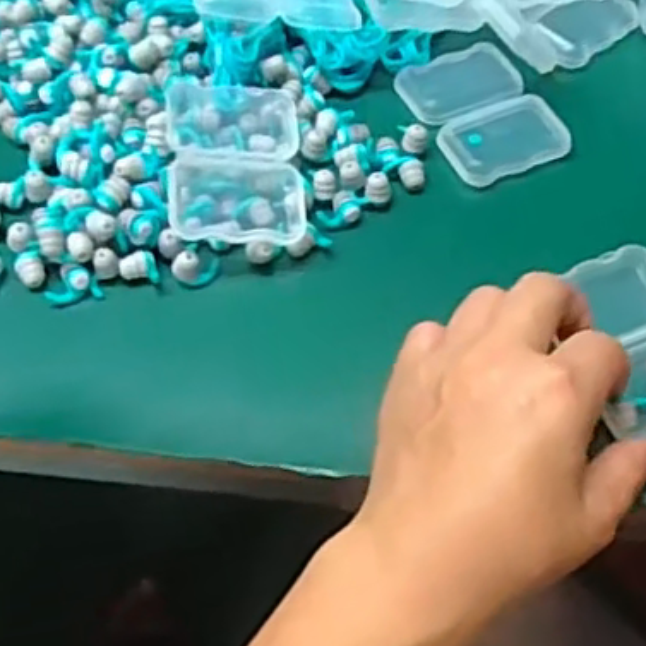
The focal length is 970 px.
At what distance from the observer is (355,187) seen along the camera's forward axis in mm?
424

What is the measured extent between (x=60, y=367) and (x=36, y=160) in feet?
0.33

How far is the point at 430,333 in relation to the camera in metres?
0.36

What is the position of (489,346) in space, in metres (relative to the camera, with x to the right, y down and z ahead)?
(0.056, 0.008, 0.329)

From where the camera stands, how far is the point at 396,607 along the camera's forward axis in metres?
0.28

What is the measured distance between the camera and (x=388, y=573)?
0.945ft

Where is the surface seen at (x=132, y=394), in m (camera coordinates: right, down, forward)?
(-0.075, 0.028, 0.380)

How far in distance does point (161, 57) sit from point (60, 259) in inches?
4.18

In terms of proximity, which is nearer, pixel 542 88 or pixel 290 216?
pixel 290 216

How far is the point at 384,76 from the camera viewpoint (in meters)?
0.47

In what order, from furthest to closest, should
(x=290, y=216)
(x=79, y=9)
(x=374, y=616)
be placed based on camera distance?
(x=79, y=9) → (x=290, y=216) → (x=374, y=616)

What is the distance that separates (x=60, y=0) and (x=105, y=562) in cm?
91.2

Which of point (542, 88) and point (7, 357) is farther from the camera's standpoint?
point (542, 88)

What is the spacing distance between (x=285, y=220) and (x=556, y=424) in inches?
6.21

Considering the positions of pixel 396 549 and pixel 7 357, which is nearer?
pixel 396 549

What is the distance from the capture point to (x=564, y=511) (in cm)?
30.4

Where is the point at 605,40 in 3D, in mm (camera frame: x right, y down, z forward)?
(139, -139, 484)

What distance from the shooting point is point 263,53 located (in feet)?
1.48

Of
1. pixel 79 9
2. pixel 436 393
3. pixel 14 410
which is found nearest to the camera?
pixel 436 393

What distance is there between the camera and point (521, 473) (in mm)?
296

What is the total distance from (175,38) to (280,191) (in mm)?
92

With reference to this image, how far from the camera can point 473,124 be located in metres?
0.44

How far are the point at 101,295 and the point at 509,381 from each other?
6.89 inches
